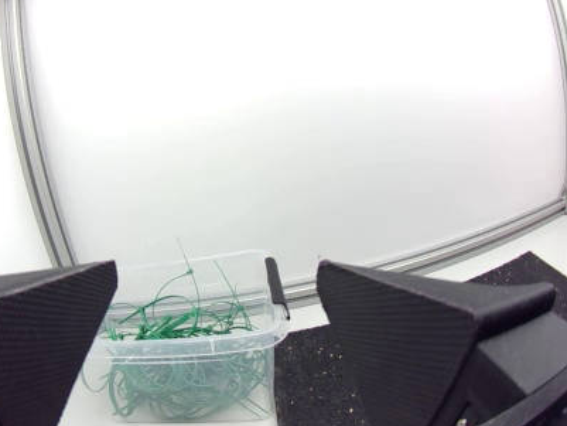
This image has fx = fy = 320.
What's the length of the vector from pixel (436, 91) to the bin near (200, 378), in m? Digits only.

0.626

Which of pixel (188, 147) and the bin near (200, 378) is the camera farther from?

pixel (188, 147)

From where the camera stands, is pixel (248, 351) or pixel (437, 36) closer?

pixel (248, 351)

Would you say pixel (136, 273) sits under 0.19 meters away from the camera? (Y/N)

N

please estimate depth for pixel (273, 232)
In m, please. Digits only.

0.593

Work out how far pixel (436, 91) is from the camera's viewpoint. In m, please. Digits only.

0.561

